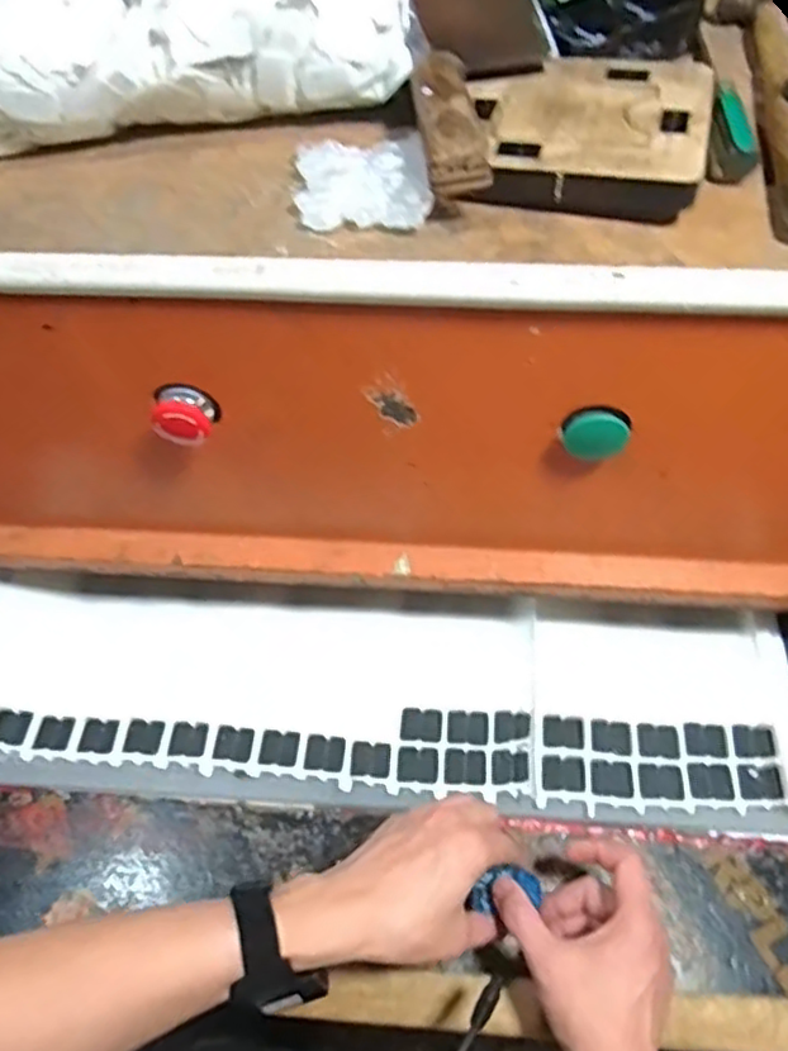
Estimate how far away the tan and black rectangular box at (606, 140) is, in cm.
44.2
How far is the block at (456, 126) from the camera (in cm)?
42.3
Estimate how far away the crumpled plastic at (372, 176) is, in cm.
43.5
